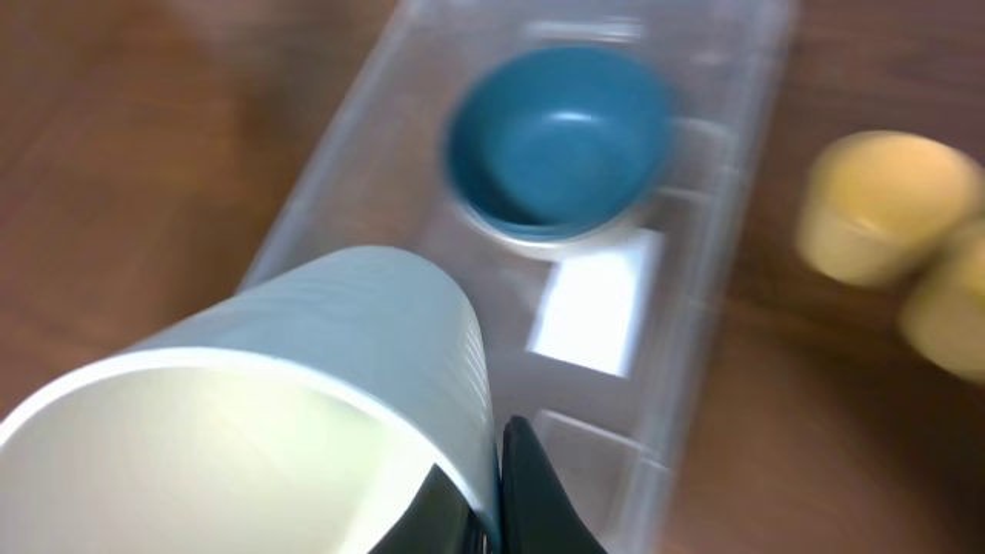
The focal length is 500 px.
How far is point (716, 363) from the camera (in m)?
0.358
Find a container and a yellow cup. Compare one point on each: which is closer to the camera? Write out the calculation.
Container: at (610, 413), depth ≈ 36.2 cm
Yellow cup: at (894, 193), depth ≈ 28.9 cm
Comparison: 28.9 < 36.2
Closer: yellow cup
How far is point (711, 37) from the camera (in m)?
0.479
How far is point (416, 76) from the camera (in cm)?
57.3
